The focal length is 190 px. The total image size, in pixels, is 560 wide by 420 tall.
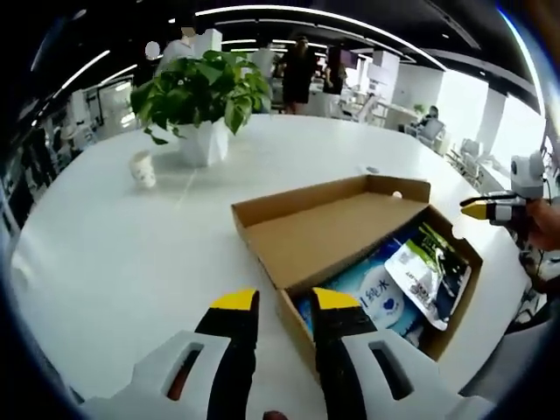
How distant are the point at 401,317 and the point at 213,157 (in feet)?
1.670

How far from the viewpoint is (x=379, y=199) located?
1.048 ft

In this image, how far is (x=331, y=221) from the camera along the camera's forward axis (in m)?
0.262

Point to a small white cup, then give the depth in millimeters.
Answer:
(143, 168), 332 millimeters

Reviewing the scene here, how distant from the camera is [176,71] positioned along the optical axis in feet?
0.835

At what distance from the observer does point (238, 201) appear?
1.175ft

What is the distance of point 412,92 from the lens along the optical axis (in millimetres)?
3771

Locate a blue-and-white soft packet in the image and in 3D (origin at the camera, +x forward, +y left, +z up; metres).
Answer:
[372, 293], at (0.181, -0.098, -0.096)

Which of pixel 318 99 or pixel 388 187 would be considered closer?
pixel 388 187

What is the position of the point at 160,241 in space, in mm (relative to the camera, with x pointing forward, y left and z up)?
(266, 219, -55)

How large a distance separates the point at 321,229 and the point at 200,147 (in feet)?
1.172

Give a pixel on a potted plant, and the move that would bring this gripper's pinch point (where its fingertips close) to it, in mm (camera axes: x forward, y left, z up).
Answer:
(200, 87), offset (162, 170, 296)

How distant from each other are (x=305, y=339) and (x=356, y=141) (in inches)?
29.08

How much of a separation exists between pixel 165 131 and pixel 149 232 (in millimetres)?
671

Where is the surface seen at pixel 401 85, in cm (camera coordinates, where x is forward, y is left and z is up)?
(393.3, -354.2, 382.8)

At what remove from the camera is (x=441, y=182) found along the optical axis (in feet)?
1.731

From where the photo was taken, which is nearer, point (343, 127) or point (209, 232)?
point (209, 232)

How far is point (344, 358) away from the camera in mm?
47

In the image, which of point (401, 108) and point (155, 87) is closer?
point (155, 87)

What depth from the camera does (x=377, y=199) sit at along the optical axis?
0.321 metres

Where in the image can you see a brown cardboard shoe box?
[458,317]
